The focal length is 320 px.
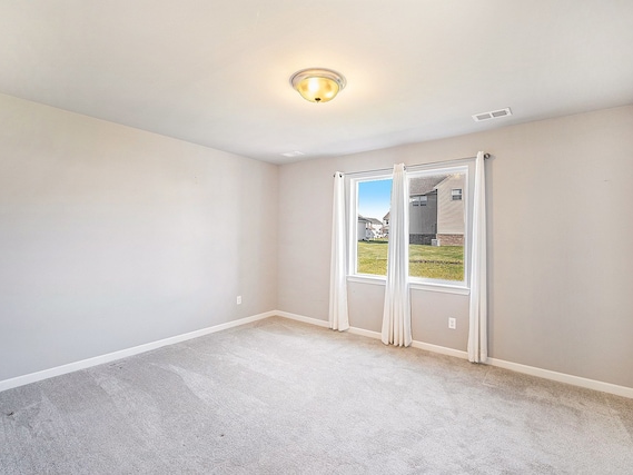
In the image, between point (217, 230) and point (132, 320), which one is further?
point (217, 230)

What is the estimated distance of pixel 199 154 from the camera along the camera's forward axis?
428cm

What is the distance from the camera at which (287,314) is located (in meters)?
5.27

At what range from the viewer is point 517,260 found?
327 centimetres

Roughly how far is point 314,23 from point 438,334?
3.44m

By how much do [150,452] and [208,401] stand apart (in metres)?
0.64

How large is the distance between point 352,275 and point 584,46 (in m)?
3.43

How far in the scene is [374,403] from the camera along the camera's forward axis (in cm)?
263

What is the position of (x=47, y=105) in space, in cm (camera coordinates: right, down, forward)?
(-252, -124, 298)

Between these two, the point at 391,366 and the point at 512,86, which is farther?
the point at 391,366

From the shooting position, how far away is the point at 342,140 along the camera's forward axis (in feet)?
13.0

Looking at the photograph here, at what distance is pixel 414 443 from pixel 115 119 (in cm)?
399

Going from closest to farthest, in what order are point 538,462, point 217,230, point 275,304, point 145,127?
point 538,462
point 145,127
point 217,230
point 275,304

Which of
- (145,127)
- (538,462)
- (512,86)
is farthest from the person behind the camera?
(145,127)

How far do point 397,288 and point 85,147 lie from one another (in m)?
3.81

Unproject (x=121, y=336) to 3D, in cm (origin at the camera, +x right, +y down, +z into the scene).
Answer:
(-216, 110, 353)

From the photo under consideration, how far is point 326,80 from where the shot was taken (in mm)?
2322

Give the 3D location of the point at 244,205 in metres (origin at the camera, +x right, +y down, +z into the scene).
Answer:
(-1.11, -0.50, 4.90)

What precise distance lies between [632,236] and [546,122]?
1.27 metres

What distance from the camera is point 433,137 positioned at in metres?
3.74

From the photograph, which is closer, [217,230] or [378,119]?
[378,119]

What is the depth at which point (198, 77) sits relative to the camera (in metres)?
2.39

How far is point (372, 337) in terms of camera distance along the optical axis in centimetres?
433
